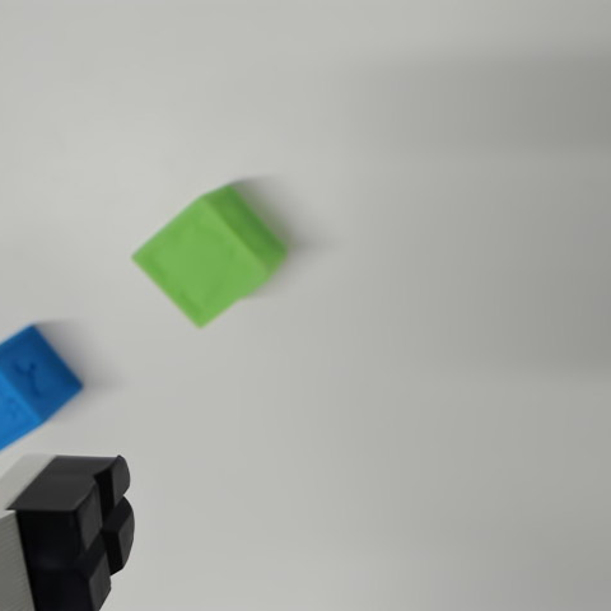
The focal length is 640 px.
the green cube at (208,255) distance to camera = 355mm
the blue cube at (23,386) distance to camera = 387mm
the white tabletop at (517,255) distance to camera = 402mm
the green cube at (208,255)_width = 78mm
true distance the white tabletop at (517,255) to the green cube at (208,255) = 185mm
